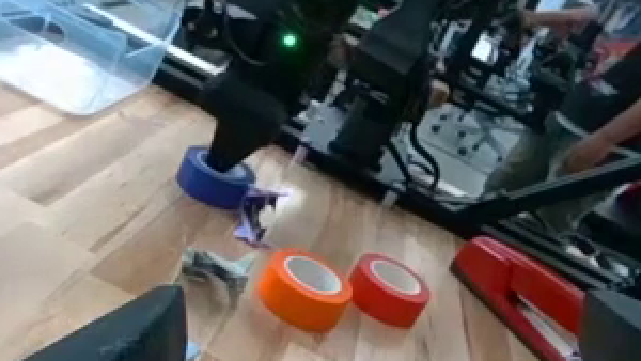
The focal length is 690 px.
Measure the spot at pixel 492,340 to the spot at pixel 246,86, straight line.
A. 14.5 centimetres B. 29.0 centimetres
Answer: B.
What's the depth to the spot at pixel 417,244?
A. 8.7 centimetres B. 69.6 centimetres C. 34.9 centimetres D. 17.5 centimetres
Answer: B.
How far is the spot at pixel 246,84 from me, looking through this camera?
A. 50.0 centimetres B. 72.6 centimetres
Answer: A.
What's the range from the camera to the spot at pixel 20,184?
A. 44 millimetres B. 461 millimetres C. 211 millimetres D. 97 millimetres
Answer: B.
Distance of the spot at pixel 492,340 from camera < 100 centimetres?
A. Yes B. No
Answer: A.
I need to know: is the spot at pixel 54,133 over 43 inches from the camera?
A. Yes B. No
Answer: B.
